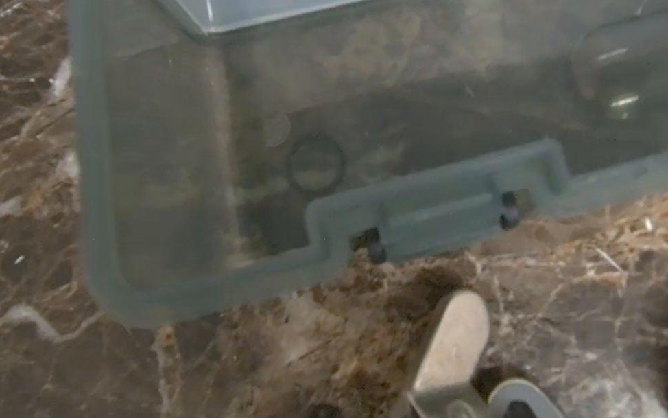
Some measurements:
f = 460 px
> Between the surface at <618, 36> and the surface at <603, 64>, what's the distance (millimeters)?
Best guess: 9mm.
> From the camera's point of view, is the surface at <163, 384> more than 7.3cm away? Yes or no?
Yes
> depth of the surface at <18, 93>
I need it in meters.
Depth: 0.141m.
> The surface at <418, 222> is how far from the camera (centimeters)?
I'd estimate 6.9cm.
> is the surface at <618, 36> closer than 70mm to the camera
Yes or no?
No
